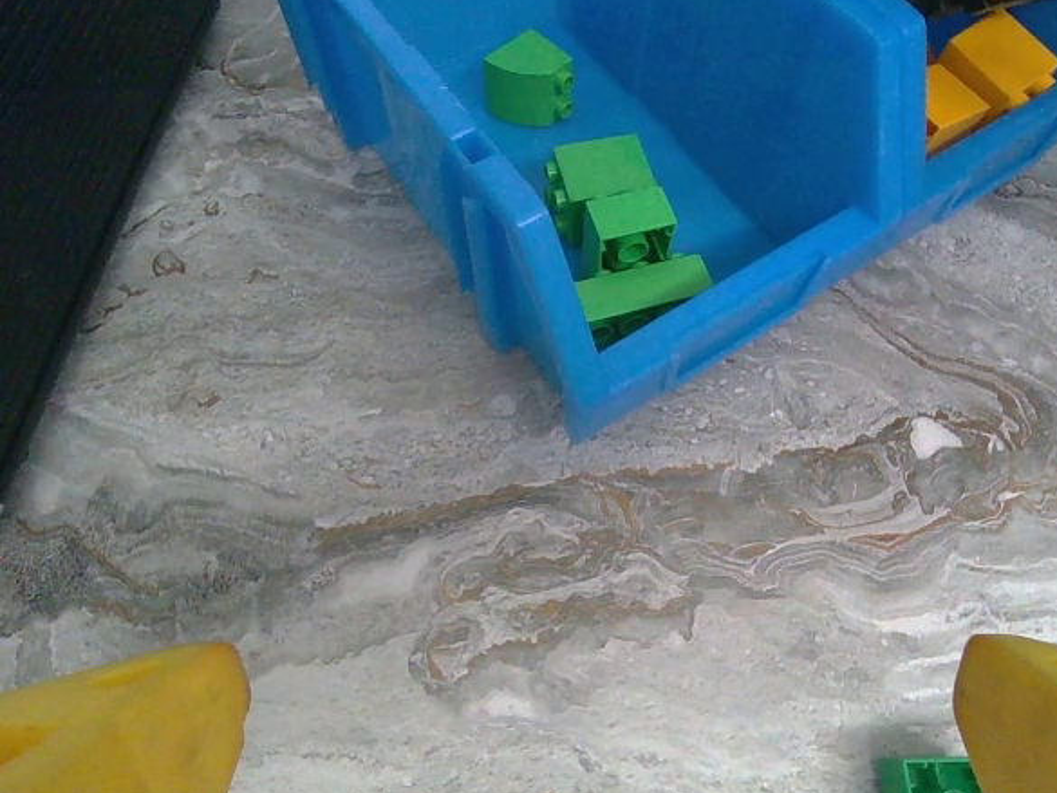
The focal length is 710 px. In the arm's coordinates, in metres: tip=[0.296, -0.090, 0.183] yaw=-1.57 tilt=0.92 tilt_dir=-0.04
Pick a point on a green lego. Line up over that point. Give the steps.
Green lego: at (528, 69)
Going straight down, the gripper lands at: (574, 737)
Offset right in the image: about -0.026 m
Offset up in the image: about 0.281 m
Image right, in the arm's axes = (cos(yaw), sin(yaw)) = (cos(-1.57), sin(-1.57)) = (0.001, -1.000)
Image up, in the arm's axes = (-sin(yaw), cos(yaw)) = (1.000, 0.001)
Move = offset right * image right + offset up * image up = -0.026 * (0.001, -1.000) + 0.281 * (1.000, 0.001) = (0.281, 0.026) m
New position = tip + move = (0.296, -0.090) + (0.281, 0.026) = (0.577, -0.064) m
Distance to move = sqrt(0.281^2 + 0.026^2) = 0.282 m
Lined up already (within 0.02 m)? 0.282 >= 0.02, so no
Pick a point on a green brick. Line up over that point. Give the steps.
Green brick: at (627, 230)
Going straight down, the gripper lands at: (574, 737)
Offset right in the image: about 0.017 m
Offset up in the image: about 0.175 m
Image right, in the arm's axes = (cos(yaw), sin(yaw)) = (cos(-1.57), sin(-1.57)) = (0.001, -1.000)
Image up, in the arm's axes = (-sin(yaw), cos(yaw)) = (1.000, 0.001)
Move = offset right * image right + offset up * image up = 0.017 * (0.001, -1.000) + 0.175 * (1.000, 0.001) = (0.175, -0.017) m
New position = tip + move = (0.296, -0.090) + (0.175, -0.017) = (0.471, -0.107) m
Distance to move = sqrt(0.175^2 + (-0.017)^2) = 0.176 m
Lined up already (within 0.02 m)? 0.176 >= 0.02, so no
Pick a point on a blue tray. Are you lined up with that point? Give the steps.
Blue tray: at (772, 94)
Going straight down, the gripper lands at: (574, 737)
Offset right in the image: about 0.077 m
Offset up in the image: about 0.237 m
Image right, in the arm's axes = (cos(yaw), sin(yaw)) = (cos(-1.57), sin(-1.57)) = (0.001, -1.000)
Image up, in the arm's axes = (-sin(yaw), cos(yaw)) = (1.000, 0.001)
Move = offset right * image right + offset up * image up = 0.077 * (0.001, -1.000) + 0.237 * (1.000, 0.001) = (0.237, -0.077) m
New position = tip + move = (0.296, -0.090) + (0.237, -0.077) = (0.533, -0.167) m
Distance to move = sqrt(0.237^2 + (-0.077)^2) = 0.249 m
Lined up (within 0.02 m)? 0.249 >= 0.02, so no
